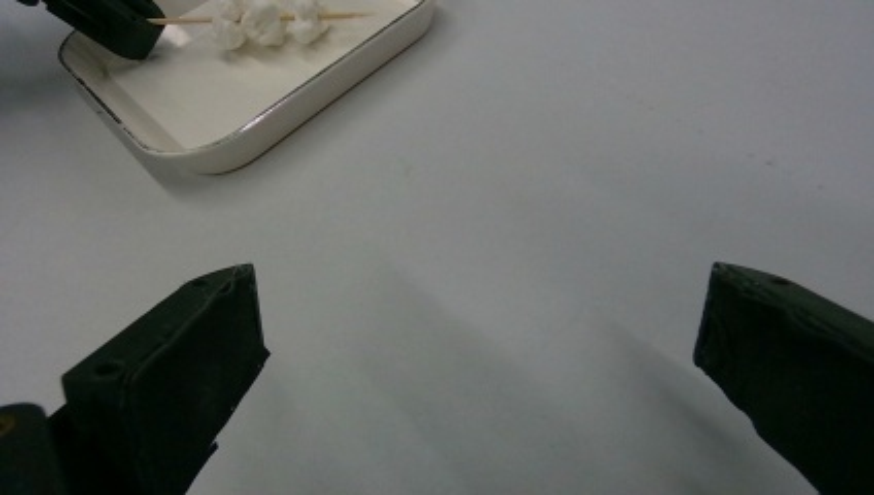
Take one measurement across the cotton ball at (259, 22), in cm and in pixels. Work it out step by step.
Real span ≈ 1.9 cm
Edge pixels: (242, 22), (281, 22)
Apparent span = 281 - 242 = 39 px
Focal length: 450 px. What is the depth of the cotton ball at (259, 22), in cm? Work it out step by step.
Distance from the camera = focal length × real span / apparent span = 450 × 1.9 / 39 = 21.9 cm
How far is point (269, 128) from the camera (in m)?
0.168
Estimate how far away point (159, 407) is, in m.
0.059
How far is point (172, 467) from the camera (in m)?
0.061
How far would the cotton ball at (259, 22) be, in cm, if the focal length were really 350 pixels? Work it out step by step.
Distance from the camera = focal length × real span / apparent span = 350 × 1.9 / 39 = 17.1 cm
